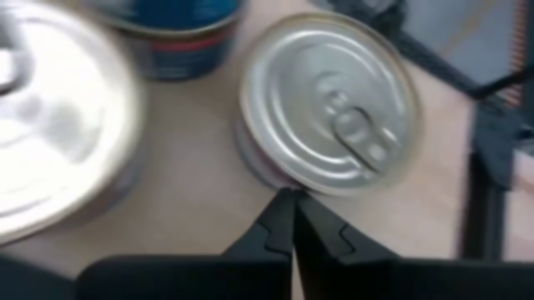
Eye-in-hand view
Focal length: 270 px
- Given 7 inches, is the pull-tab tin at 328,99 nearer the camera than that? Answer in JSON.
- {"estimate": true}
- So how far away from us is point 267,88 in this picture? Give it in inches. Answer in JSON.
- {"estimate_in": 4.3}
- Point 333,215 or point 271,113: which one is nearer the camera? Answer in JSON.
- {"estimate": "point 333,215"}
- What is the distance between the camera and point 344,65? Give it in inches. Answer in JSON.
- {"estimate_in": 4.6}
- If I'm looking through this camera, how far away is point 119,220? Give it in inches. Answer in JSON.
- {"estimate_in": 4.6}
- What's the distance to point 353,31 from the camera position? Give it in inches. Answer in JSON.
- {"estimate_in": 4.6}
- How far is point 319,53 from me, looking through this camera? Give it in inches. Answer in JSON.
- {"estimate_in": 4.5}
